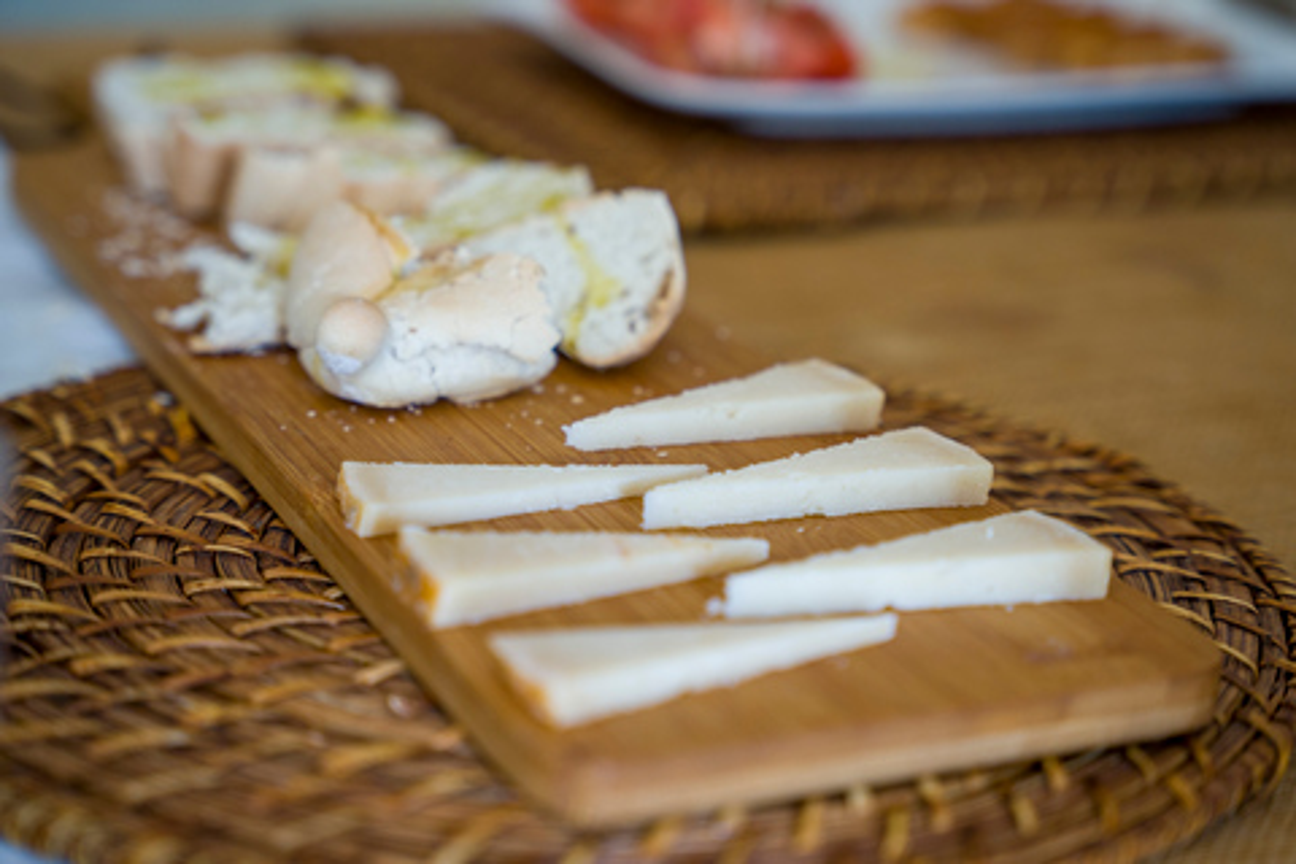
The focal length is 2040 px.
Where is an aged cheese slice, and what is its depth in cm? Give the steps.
Pixel: (665, 660)
Endpoints: (514, 681), (892, 633)
Span in the image = √((892 - 514)² + (681 - 633)²) = 381 px
True span ≈ 7.5 cm
Depth = focal length · true span / span in the image = 2040 · 7.5 / 381 = 40.2 cm
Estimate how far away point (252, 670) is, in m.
0.42
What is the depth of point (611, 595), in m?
0.44
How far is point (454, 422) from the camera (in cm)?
52.3
